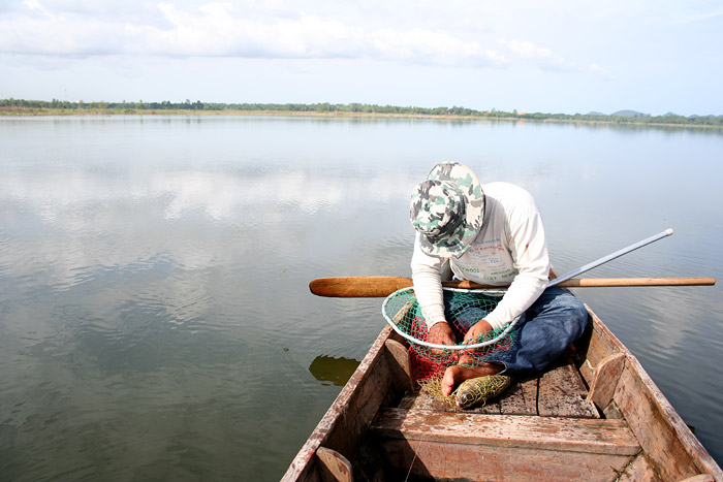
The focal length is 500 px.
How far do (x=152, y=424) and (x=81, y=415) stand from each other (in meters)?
0.58

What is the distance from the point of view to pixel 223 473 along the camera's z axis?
3170 millimetres

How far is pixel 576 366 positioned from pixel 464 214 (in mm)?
1562

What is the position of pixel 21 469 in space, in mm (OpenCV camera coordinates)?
(-2148, 1441, 3154)

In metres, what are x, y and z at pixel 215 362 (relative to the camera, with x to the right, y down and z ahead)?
(-1.27, 1.06, 4.36)

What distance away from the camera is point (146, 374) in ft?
13.7

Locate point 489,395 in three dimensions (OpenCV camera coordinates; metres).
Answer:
(0.71, 0.87, 2.79)

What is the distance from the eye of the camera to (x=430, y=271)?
316 centimetres

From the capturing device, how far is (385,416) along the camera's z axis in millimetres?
2686

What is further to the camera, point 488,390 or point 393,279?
point 393,279

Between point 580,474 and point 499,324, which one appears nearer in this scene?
point 580,474

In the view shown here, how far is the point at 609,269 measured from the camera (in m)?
6.38

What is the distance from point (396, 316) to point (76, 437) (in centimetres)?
237

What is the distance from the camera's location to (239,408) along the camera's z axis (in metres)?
3.80

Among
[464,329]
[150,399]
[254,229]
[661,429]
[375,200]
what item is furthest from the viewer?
[375,200]

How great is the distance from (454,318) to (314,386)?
1.46 meters

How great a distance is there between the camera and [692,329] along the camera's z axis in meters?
4.95

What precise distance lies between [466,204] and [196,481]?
2.36 m

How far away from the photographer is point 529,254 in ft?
9.26

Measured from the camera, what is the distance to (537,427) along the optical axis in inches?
97.0

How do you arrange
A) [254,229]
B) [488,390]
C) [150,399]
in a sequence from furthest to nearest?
[254,229] > [150,399] > [488,390]

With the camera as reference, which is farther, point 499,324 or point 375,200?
point 375,200

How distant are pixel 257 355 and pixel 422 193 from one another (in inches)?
101
